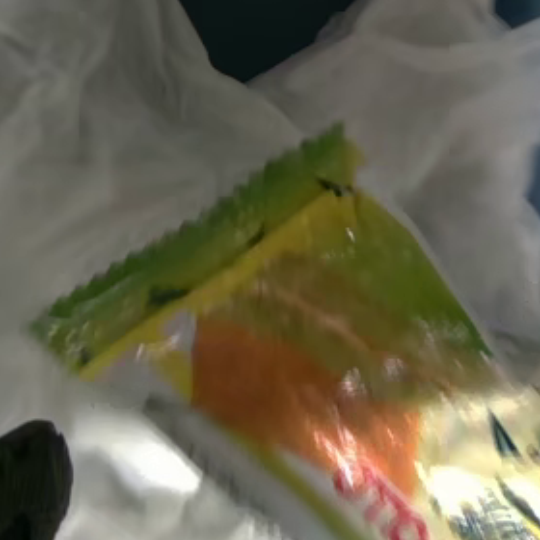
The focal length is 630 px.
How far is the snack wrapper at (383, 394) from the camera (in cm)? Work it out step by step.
True span ≈ 4.5 cm
Endpoints: (258, 514), (467, 316)
Span in the image = √((467 - 258)² + (514 - 316)²) = 288 px
Depth = focal length · true span / span in the image = 630 · 4.5 / 288 = 9.8 cm
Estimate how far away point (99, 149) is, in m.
0.091
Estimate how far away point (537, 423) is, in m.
0.108
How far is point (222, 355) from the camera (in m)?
0.094
